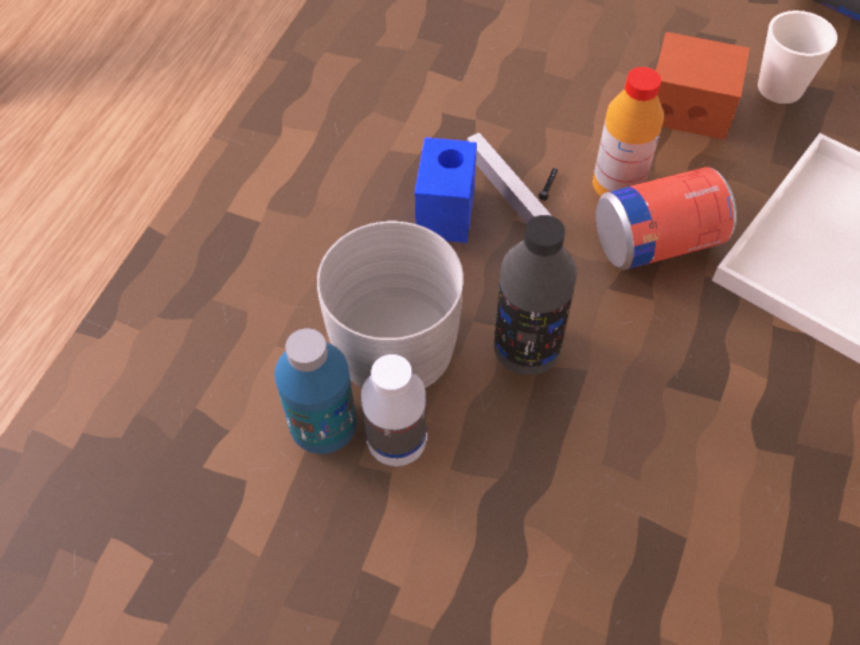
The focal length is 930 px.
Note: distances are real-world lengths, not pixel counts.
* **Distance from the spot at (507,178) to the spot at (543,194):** 4.0 cm
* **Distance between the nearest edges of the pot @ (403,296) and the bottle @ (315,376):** 1.1 cm
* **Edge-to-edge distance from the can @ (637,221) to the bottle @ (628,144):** 1.8 cm
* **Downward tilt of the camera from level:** 57°
